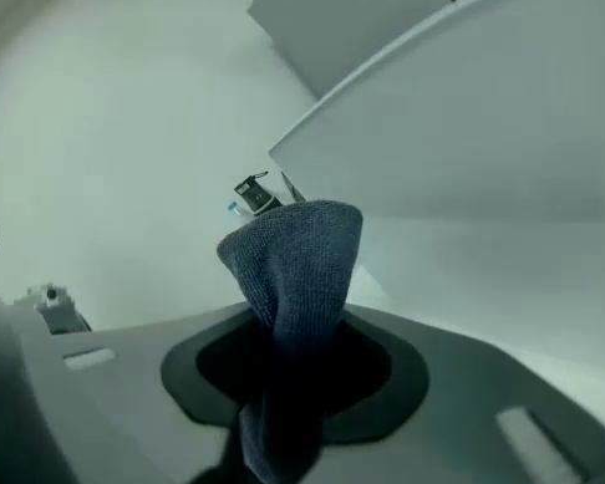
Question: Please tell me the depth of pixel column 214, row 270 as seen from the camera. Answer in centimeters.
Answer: 60.5cm

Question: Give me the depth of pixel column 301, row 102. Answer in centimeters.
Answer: 59.8cm

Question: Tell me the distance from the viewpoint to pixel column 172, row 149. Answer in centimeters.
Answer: 47.7cm

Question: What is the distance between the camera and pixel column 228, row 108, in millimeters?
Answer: 511mm

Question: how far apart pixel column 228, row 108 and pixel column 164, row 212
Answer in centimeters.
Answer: 40.2cm

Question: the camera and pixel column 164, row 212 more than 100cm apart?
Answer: no

